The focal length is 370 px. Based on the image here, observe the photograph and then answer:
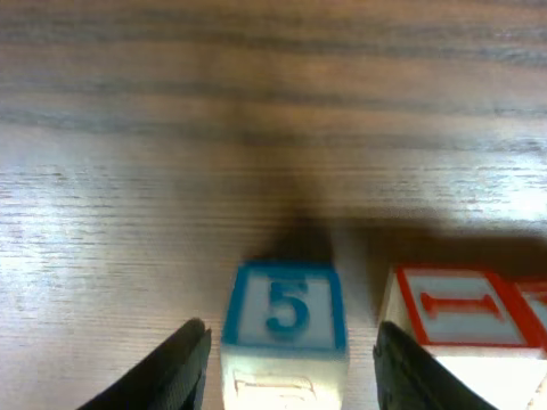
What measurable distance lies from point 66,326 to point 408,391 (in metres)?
0.125

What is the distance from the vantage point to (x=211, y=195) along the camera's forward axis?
0.107 metres

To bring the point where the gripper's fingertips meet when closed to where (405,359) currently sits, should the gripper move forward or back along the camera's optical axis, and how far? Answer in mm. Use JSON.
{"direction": "back", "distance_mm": 23}

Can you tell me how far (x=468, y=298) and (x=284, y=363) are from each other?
54 mm

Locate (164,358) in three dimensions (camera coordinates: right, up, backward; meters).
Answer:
(-0.021, -0.030, -0.072)

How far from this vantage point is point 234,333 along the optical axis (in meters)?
0.087

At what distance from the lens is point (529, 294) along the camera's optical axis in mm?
101

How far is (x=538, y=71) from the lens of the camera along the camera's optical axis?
0.084m

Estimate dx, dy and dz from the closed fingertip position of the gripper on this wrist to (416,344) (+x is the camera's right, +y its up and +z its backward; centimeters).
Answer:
(2.6, 0.5, 1.8)

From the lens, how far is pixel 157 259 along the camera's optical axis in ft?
0.395

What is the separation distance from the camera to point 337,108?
9.2cm

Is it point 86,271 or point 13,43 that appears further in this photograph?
point 86,271

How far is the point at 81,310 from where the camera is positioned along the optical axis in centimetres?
13.5

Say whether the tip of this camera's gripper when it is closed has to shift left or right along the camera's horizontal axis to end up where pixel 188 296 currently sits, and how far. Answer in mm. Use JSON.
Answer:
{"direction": "left", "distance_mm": 33}

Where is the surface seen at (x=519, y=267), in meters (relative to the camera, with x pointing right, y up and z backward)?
(0.076, -0.019, -0.111)

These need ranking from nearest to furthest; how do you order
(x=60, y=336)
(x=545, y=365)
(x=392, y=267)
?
(x=545, y=365), (x=392, y=267), (x=60, y=336)

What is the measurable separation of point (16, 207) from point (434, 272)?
5.05 inches

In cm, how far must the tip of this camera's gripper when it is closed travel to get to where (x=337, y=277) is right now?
2.4

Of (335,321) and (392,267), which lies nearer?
(335,321)

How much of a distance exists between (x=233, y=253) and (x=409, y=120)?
0.065m

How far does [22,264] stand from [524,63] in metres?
0.158

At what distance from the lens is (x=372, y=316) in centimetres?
12.5

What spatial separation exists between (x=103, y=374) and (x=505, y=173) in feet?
0.533

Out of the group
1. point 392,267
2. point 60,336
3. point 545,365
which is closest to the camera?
point 545,365

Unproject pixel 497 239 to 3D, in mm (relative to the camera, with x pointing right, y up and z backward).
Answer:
(67, -10, -107)

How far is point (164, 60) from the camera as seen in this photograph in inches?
3.55

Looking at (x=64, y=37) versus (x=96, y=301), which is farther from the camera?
(x=96, y=301)
